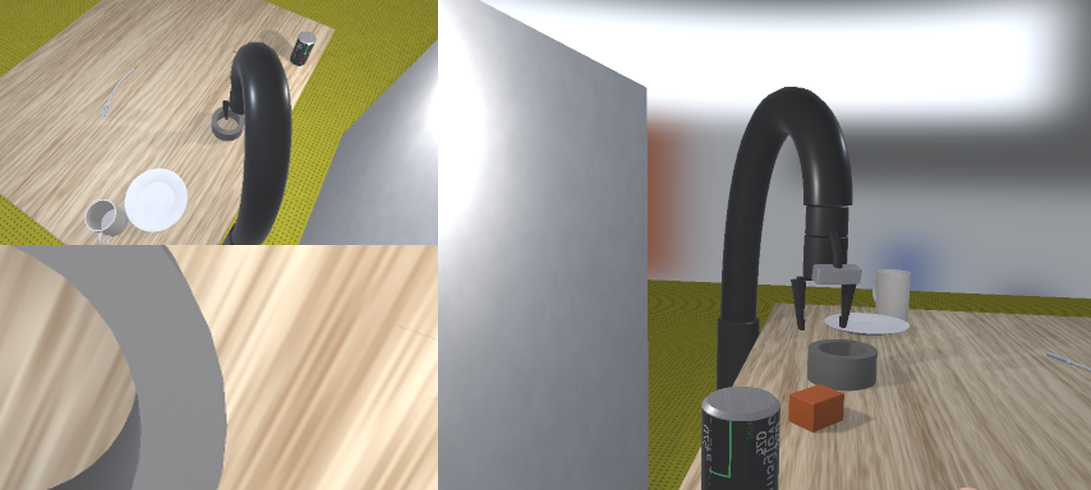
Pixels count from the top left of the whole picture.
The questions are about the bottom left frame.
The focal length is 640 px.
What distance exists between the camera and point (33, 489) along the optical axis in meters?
0.172

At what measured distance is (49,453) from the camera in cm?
17.0

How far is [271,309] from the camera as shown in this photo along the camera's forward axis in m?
0.167

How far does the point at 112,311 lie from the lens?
0.373 ft

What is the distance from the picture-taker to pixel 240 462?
178mm

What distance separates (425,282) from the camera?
170 mm
